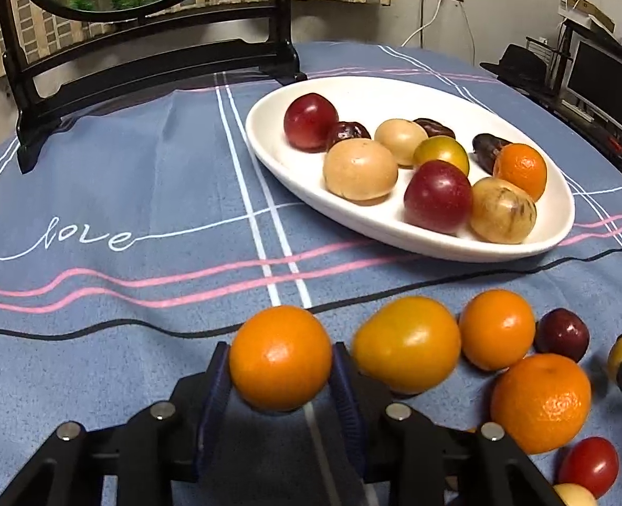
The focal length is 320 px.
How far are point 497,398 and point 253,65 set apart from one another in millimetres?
416

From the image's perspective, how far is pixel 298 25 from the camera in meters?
0.854

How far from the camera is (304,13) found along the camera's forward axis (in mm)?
828

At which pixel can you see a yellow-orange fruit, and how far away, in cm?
(406,344), 10.6 cm

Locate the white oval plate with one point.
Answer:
(280, 113)

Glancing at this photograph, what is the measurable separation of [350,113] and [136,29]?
10.61 inches

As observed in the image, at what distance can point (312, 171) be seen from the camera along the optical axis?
0.212m

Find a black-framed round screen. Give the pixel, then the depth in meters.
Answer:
[154,61], 0.309 meters

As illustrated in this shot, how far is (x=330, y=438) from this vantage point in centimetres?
10.8

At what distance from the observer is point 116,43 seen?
26.7 centimetres

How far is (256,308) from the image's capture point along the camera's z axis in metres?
0.143

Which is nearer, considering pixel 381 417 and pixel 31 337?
pixel 381 417

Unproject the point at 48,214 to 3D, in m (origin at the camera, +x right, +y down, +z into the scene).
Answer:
(-0.192, -0.031, 0.179)

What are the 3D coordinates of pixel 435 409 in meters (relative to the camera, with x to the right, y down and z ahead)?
(0.054, 0.064, 0.116)

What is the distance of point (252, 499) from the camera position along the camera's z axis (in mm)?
86

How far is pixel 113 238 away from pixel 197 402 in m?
0.134

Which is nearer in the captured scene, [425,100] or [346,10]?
[425,100]

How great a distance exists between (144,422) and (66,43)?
1.026 m

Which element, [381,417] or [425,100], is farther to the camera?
[425,100]

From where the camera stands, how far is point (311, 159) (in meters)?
0.223

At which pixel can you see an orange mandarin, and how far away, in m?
(281,358), 0.097 m
